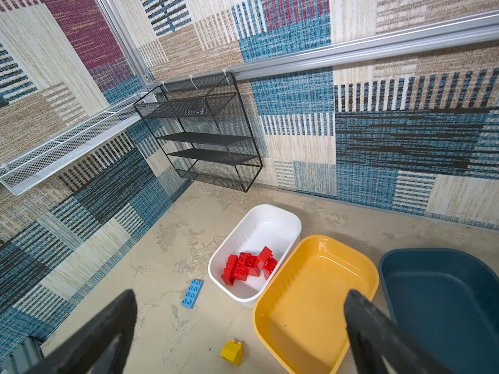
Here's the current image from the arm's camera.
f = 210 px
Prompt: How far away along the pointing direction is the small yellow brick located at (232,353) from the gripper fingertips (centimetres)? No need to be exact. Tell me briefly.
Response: 16 centimeters forward.

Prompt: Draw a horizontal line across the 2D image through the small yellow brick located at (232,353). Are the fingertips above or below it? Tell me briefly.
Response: The fingertips appear above the small yellow brick located at (232,353) in the 2D image.

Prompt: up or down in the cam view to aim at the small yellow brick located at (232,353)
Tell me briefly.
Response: Direction: down.

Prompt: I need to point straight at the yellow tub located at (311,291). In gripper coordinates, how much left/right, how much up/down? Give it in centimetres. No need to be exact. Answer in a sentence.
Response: Shift 16 centimeters right and 32 centimeters down.

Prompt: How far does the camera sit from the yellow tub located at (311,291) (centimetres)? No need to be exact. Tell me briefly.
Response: About 46 centimeters.

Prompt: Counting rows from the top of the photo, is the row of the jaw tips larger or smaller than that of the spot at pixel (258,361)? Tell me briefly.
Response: The row number is smaller for the jaw tips.

